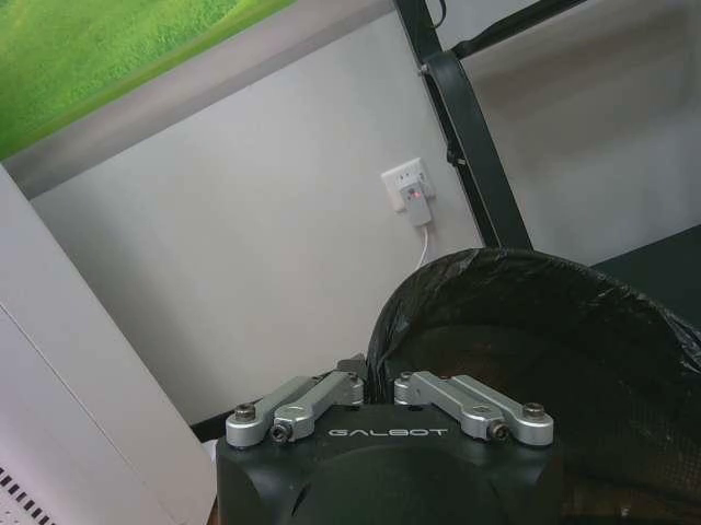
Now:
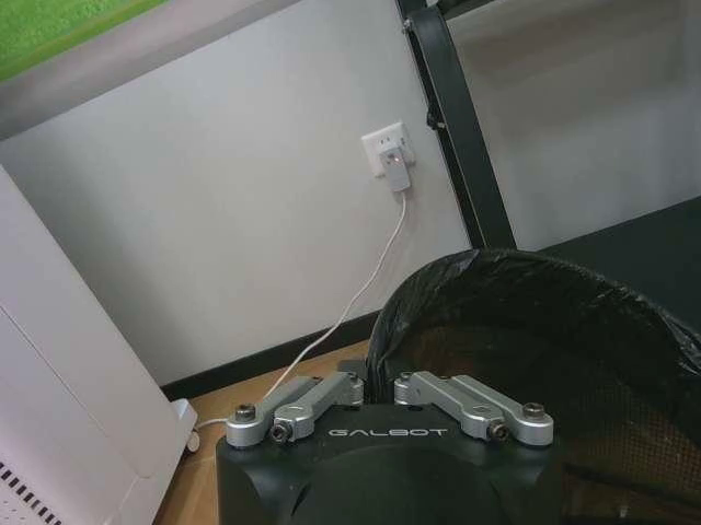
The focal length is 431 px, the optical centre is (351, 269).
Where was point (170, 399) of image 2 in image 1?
[200, 439]
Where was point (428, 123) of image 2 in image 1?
[448, 159]
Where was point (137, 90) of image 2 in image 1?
[164, 140]
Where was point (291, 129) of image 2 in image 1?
[313, 170]
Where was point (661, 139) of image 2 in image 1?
[681, 161]
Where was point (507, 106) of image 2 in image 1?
[524, 137]
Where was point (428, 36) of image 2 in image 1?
[446, 79]
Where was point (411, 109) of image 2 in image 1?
[429, 146]
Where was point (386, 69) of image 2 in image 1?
[402, 108]
